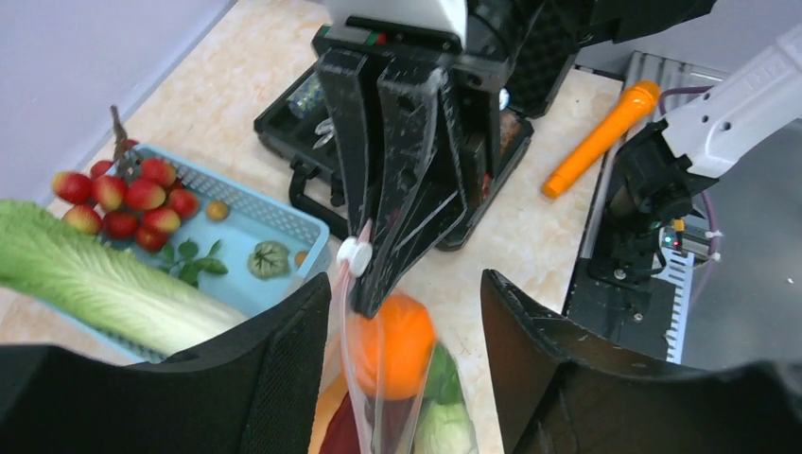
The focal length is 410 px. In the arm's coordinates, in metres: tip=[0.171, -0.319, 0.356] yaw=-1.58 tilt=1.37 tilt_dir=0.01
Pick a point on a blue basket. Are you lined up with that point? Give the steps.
Blue basket: at (263, 219)
Where the gripper would land if it went straight down: (419, 355)
Error right in the image: about -0.208 m
Error up in the image: about 0.210 m
Image right, in the arm's axes = (cos(yaw), sin(yaw)) = (cos(-1.58), sin(-1.58)) = (-0.009, -1.000)
Image up, in the arm's axes = (-sin(yaw), cos(yaw)) = (1.000, -0.009)
Move = error right * image right + error up * image up = -0.208 * (-0.009, -1.000) + 0.210 * (1.000, -0.009) = (0.212, 0.206) m
Target = tip + move = (0.171, -0.319) + (0.212, 0.206) = (0.383, -0.113) m
Distance to move = sqrt(0.212^2 + 0.206^2) = 0.296 m
Lined up (within 0.02 m)? 0.296 >= 0.02, so no
